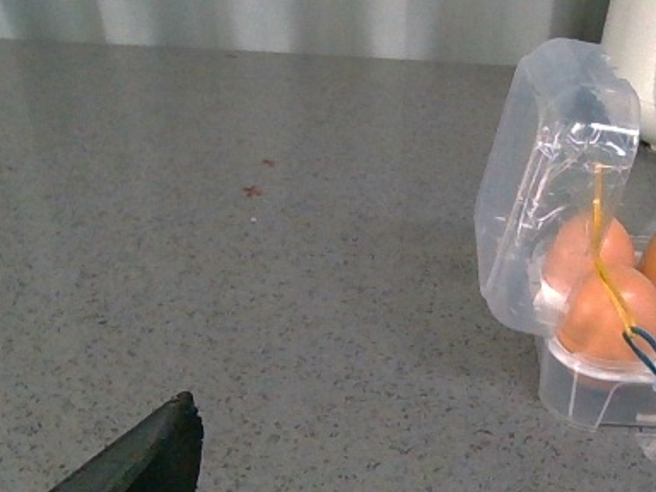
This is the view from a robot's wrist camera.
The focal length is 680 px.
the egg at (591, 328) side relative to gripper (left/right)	right
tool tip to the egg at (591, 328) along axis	14 cm
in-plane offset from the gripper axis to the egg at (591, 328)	right by 6 cm; down by 8 cm
